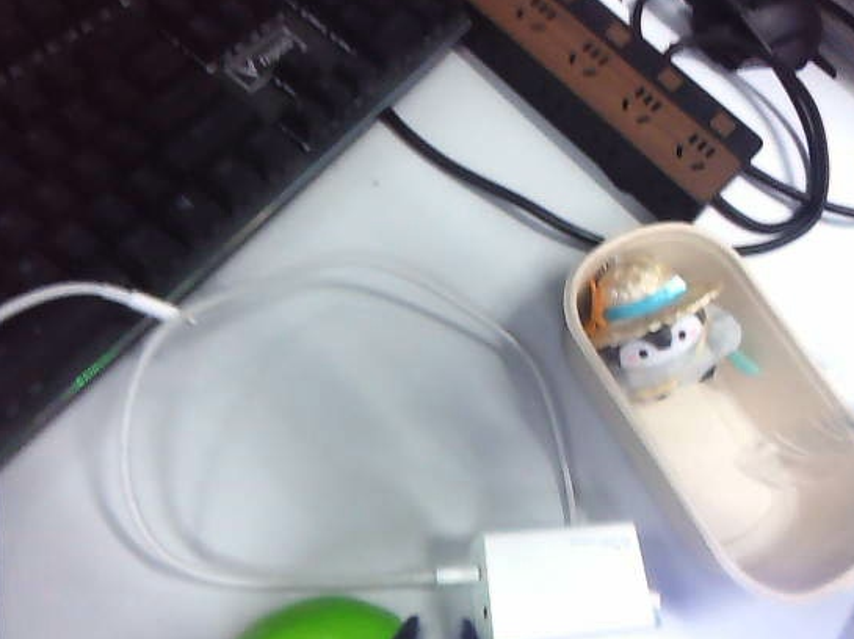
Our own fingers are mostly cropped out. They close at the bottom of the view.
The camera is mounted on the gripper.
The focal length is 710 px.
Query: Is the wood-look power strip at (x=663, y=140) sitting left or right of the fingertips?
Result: right
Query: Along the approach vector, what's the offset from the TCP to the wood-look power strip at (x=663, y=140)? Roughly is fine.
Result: 0.35 metres
